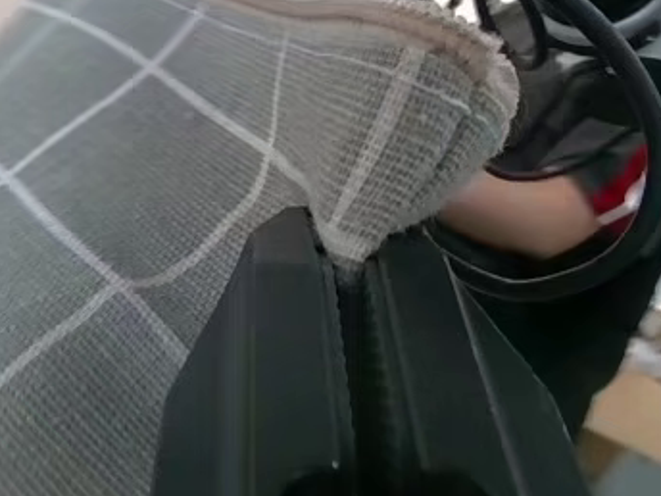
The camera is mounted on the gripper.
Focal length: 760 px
Given the point at (98, 72) and the point at (387, 327), the farther one from the lens is the point at (98, 72).
Given the point at (296, 24) and the point at (354, 27), the farther one from the lens is the point at (296, 24).
Given the point at (93, 437) and the point at (204, 68), the farther one from the lens is the point at (204, 68).
